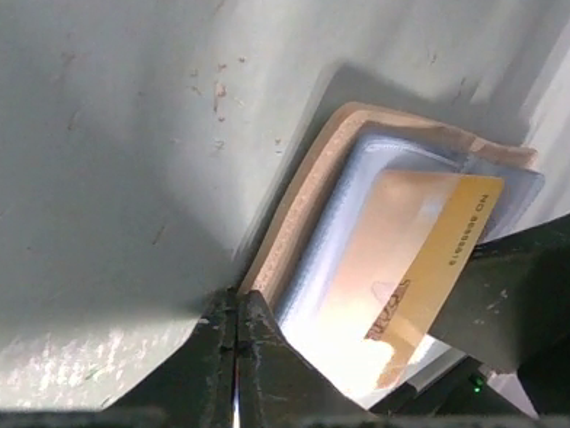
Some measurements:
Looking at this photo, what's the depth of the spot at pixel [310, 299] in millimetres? 168 mm
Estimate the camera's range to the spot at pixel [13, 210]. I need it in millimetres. 89 mm
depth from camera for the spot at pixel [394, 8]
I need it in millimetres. 136 mm
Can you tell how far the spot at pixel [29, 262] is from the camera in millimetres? 97 mm
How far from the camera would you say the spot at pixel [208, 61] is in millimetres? 103 mm
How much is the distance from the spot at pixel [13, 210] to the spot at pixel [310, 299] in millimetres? 94 mm
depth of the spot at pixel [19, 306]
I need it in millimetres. 100 mm
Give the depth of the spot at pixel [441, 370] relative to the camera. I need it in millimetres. 408 mm
